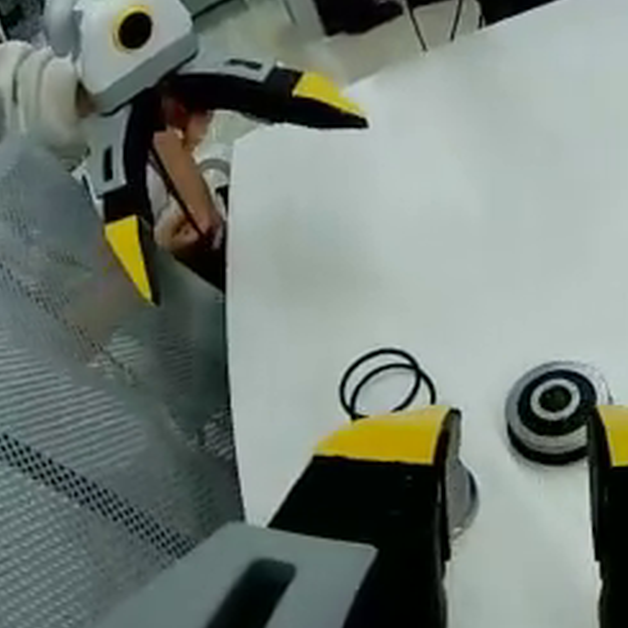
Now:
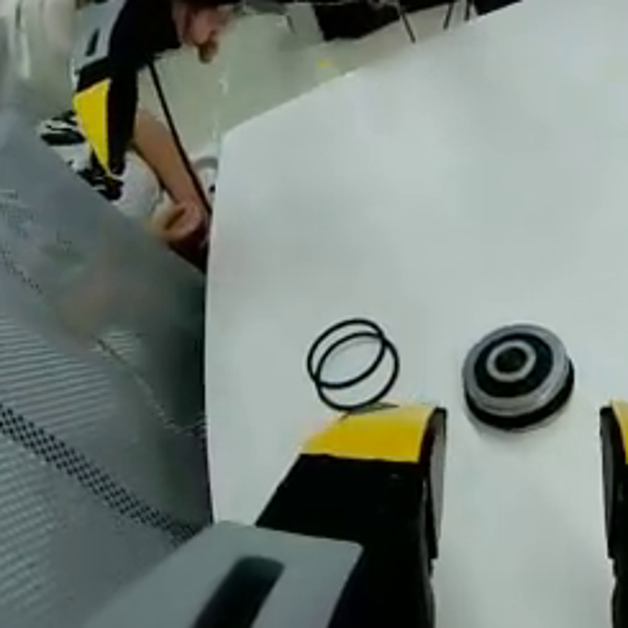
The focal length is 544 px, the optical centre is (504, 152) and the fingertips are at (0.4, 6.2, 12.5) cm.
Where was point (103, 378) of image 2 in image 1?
[129, 411]
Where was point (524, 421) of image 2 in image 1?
[567, 458]
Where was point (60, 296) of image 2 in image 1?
[67, 304]
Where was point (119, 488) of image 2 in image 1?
[154, 524]
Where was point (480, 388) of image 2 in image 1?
[524, 425]
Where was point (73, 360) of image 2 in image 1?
[97, 394]
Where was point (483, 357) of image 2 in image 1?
[526, 395]
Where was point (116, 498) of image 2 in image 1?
[152, 535]
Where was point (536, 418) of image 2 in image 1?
[578, 453]
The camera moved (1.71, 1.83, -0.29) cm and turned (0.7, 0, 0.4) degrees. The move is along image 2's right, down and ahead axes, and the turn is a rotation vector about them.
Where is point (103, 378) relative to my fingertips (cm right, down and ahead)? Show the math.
Match in image 1: (129, 411)
Lens distortion: too large to triangulate
Depth: about 20.7 cm
Right of the camera: about -20.8 cm
Down from the camera: about 11.7 cm
Offset = (right, down, depth) - fingertips = (-20.8, 11.7, 20.7) - (0.4, 6.2, 12.5) = (-21.2, 5.5, 8.2) cm
Between the fingers? no
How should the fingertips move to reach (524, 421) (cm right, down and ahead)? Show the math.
Match in image 1: (567, 458)
Lens distortion: too large to triangulate
Depth: about 18.4 cm
Right of the camera: about 0.7 cm
Down from the camera: about 10.0 cm
Offset = (right, down, depth) - fingertips = (0.7, 10.0, 18.4) - (0.4, 6.2, 12.5) = (0.3, 3.8, 5.9) cm
Between the fingers? no
